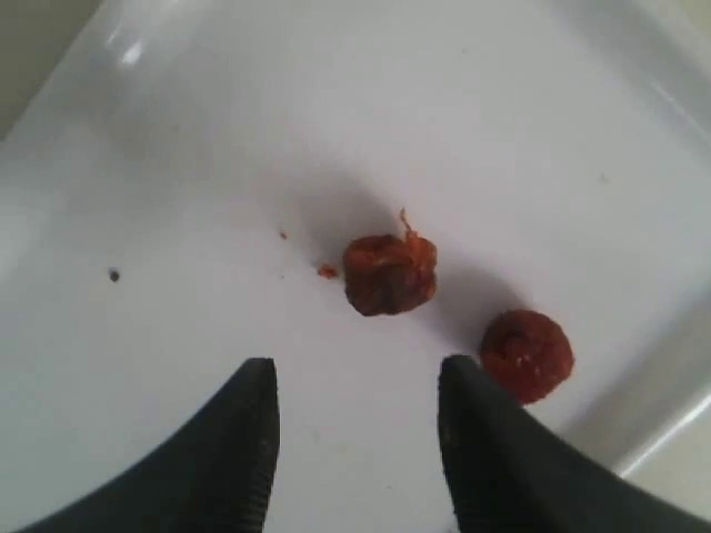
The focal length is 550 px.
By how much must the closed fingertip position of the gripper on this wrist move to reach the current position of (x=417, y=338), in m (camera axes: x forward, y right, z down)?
(0.047, 0.018, -0.005)

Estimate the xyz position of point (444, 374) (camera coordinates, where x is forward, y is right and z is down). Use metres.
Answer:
(0.111, 0.019, 0.026)

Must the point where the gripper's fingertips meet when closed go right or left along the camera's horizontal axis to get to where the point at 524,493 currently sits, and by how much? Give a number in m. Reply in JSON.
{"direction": "right", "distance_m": 0.020}

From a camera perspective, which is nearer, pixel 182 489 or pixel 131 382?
pixel 182 489

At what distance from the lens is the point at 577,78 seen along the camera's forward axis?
0.500 feet

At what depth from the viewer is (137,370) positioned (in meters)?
0.174

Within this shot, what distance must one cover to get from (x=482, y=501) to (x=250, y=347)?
0.321ft

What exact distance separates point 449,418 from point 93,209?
0.120 m

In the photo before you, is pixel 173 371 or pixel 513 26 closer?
pixel 513 26

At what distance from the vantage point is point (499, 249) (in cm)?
16.1

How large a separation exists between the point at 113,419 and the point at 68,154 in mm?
84

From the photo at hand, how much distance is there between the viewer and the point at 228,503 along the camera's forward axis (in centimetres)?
8.0

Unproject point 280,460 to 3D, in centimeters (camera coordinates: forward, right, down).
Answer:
(17.7, -2.4, 6.9)

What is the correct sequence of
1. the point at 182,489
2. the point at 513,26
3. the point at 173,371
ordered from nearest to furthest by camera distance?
1. the point at 182,489
2. the point at 513,26
3. the point at 173,371

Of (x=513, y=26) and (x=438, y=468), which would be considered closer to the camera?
(x=513, y=26)

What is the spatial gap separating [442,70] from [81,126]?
0.341ft

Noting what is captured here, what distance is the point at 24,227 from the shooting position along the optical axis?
166 millimetres

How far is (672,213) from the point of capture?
157 millimetres

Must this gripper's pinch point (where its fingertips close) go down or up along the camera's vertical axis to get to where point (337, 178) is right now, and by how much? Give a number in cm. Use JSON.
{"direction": "up", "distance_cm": 5.3}

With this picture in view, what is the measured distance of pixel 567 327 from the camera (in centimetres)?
16.4

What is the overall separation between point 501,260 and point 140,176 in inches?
4.30

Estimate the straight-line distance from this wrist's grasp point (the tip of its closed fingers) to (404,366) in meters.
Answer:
0.051

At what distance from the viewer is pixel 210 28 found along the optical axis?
15.4 cm

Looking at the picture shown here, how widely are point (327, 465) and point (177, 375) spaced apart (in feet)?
0.183

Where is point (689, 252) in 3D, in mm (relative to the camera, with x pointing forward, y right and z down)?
(159, 96, 2)

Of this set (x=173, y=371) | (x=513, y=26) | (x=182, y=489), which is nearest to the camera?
(x=182, y=489)

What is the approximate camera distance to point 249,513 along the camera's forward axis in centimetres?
9.3
